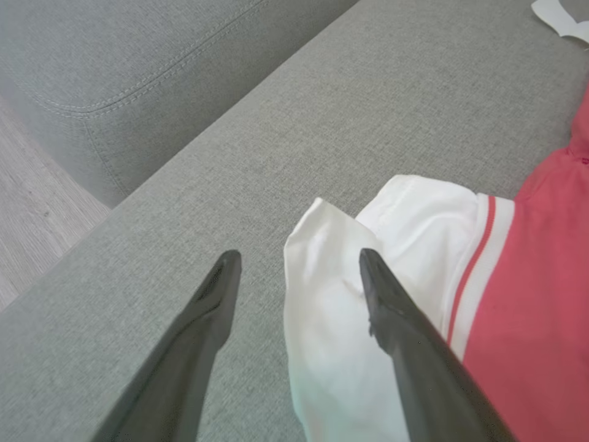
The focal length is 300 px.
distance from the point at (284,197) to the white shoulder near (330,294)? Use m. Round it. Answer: ~0.07 m
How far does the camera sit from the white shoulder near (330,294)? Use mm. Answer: That's 146 mm.
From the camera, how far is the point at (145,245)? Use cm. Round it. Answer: 18 cm.
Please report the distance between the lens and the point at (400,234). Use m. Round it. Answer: Estimated at 0.15 m.
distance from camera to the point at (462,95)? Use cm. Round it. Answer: Around 20 cm.
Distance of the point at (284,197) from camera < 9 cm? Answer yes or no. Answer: No
